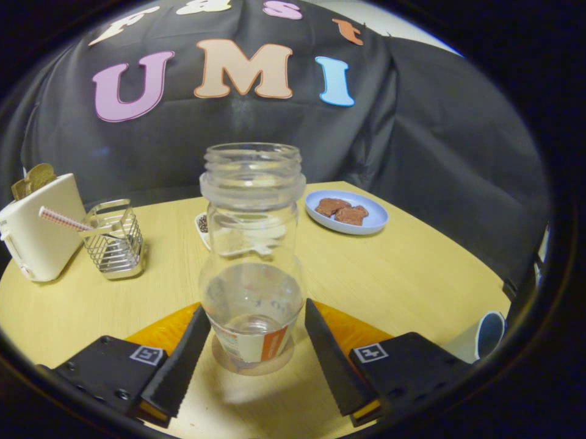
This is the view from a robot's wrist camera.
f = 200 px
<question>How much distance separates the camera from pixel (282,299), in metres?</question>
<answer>0.097 m</answer>
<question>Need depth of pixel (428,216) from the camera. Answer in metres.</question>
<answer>0.907 m</answer>
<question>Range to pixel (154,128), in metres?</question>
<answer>0.415 m</answer>
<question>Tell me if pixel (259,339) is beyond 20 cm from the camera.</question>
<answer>no</answer>
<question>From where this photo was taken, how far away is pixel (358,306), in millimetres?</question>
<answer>224 mm</answer>
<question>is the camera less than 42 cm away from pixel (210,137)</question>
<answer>no</answer>
